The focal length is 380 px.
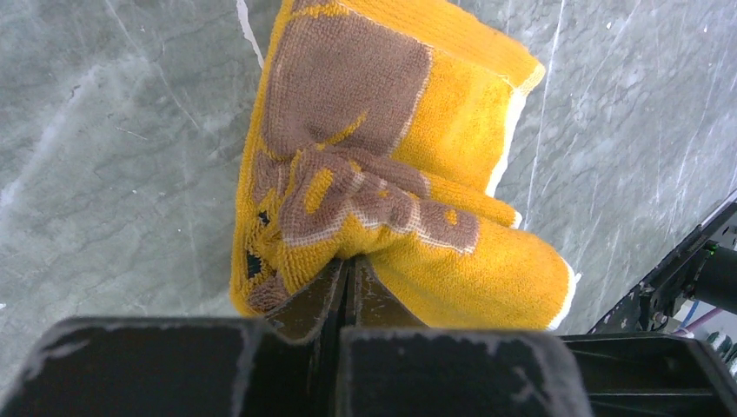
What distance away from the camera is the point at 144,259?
0.130m

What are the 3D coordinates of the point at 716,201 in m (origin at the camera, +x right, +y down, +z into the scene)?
(0.384, -0.010, 0.408)

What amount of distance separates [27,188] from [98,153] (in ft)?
0.069

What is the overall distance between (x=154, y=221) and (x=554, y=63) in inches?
8.47

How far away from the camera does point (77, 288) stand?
12.2cm

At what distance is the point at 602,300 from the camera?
0.331m

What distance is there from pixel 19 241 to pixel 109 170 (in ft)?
0.105

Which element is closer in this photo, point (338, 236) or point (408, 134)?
point (338, 236)

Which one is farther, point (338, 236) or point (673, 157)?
point (673, 157)

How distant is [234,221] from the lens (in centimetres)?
14.3

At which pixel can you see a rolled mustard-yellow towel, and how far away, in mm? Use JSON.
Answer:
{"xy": [452, 112], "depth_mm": 154}

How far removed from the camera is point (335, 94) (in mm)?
131

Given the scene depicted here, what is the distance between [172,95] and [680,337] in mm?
207

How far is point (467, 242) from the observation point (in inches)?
5.11

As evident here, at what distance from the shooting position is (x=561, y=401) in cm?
3.0

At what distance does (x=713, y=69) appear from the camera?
312 millimetres

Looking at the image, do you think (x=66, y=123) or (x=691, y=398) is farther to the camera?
(x=691, y=398)

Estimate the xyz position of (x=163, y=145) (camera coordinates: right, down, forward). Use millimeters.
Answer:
(-67, -22, 123)
